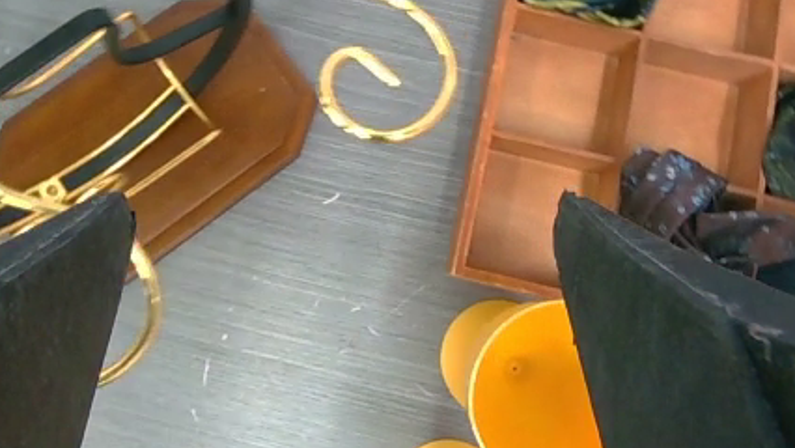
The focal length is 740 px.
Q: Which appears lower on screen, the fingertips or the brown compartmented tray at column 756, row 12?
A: The fingertips are lower in the photo.
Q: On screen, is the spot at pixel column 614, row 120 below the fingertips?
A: No.
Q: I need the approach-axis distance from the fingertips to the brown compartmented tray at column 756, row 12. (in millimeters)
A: It's 291mm.
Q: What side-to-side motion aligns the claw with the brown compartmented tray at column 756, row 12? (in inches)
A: Maybe 10.9in right.
